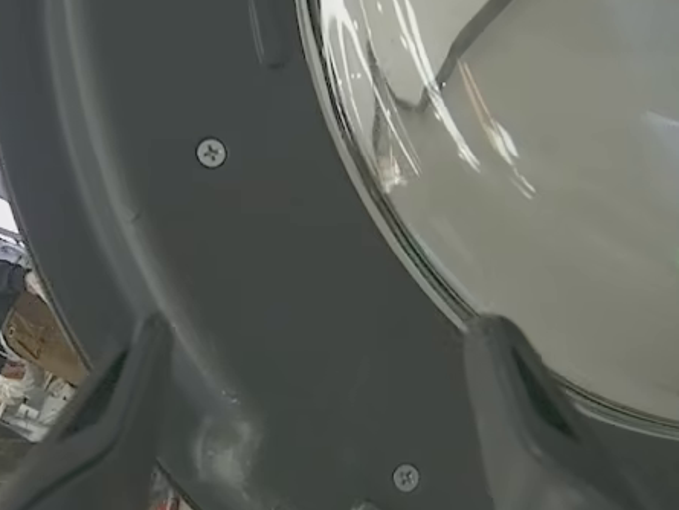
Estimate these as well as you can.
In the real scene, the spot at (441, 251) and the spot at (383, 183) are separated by 0.024 m, point to point.
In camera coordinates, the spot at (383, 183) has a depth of 0.196 m.
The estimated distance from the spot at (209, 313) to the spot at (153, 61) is 0.065 m.
